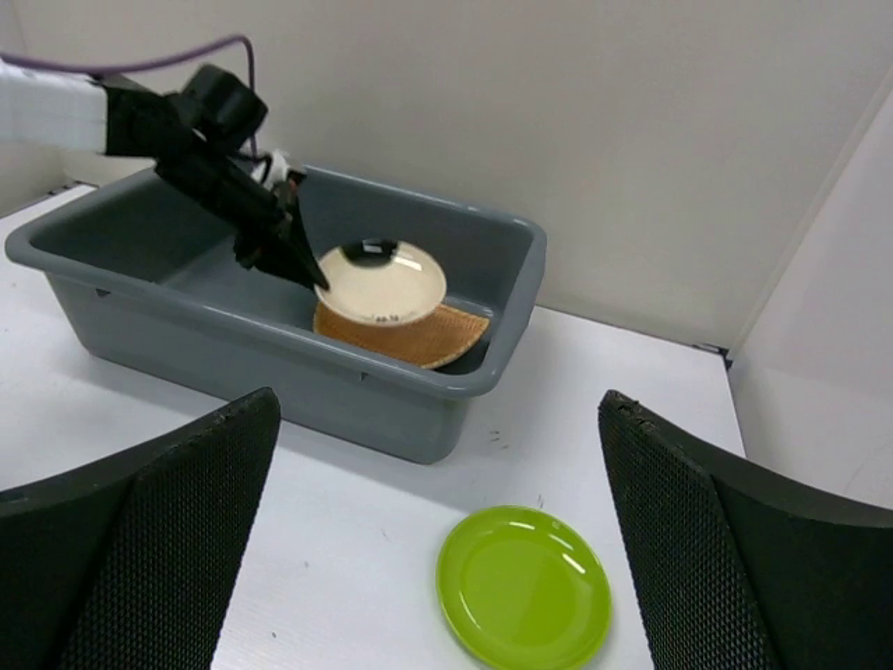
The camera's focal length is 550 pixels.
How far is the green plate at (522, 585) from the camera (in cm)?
48.3
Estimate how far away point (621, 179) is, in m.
0.718
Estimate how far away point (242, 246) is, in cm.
57.2
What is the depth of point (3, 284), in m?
0.694
